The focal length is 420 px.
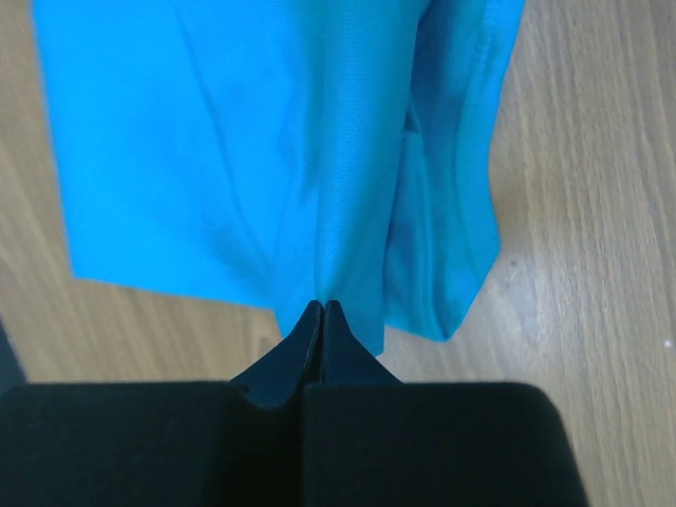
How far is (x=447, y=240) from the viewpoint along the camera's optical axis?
0.185m

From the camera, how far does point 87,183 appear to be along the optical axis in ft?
0.723

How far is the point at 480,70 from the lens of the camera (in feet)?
0.535

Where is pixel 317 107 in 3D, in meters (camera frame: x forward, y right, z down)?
(0.182, -0.010, -0.065)

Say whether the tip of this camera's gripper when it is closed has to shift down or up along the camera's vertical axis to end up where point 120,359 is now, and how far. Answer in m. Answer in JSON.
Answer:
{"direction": "down", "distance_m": 0.045}

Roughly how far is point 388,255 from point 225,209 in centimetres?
8.4

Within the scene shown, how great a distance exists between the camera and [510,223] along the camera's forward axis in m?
0.183

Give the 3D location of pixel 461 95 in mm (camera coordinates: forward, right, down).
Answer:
(167, 49, -65)

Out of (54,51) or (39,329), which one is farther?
(39,329)

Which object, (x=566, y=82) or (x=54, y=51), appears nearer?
(x=566, y=82)

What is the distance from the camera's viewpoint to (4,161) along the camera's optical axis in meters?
0.241

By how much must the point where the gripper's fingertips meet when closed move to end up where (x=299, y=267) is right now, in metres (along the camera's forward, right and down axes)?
(0.051, -0.014, -0.014)

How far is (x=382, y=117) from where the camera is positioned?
0.143 metres

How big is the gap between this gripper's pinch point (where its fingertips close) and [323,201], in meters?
0.039

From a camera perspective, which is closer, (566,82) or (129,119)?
(566,82)

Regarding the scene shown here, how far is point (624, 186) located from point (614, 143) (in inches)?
0.72

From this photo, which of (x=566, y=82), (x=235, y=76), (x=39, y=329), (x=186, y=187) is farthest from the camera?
(x=39, y=329)

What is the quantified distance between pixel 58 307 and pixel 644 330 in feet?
1.057

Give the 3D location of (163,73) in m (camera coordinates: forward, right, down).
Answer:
(0.196, -0.084, -0.087)

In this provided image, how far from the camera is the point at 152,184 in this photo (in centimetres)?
21.3

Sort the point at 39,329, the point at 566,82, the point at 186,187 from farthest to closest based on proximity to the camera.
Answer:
1. the point at 39,329
2. the point at 186,187
3. the point at 566,82

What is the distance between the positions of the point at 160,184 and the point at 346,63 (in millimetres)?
123

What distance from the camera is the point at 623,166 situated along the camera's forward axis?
0.167 meters

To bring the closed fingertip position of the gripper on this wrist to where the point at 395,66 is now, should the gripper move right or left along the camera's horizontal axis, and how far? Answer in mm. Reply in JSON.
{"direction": "right", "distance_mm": 24}

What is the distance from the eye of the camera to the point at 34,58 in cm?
21.9

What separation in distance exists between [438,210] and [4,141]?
0.247 meters

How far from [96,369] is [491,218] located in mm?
255
